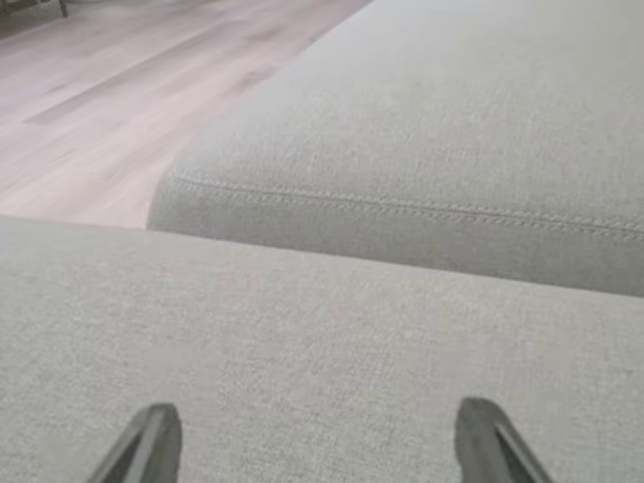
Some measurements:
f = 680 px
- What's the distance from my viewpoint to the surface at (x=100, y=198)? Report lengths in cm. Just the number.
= 142.4
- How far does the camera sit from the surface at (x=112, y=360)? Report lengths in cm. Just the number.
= 28.8
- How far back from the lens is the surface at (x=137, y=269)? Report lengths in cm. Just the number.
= 37.8
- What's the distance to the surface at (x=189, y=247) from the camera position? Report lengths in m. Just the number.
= 0.403
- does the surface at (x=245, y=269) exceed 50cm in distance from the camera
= No.
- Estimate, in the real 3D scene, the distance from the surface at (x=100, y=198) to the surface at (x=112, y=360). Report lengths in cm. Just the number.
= 120.0
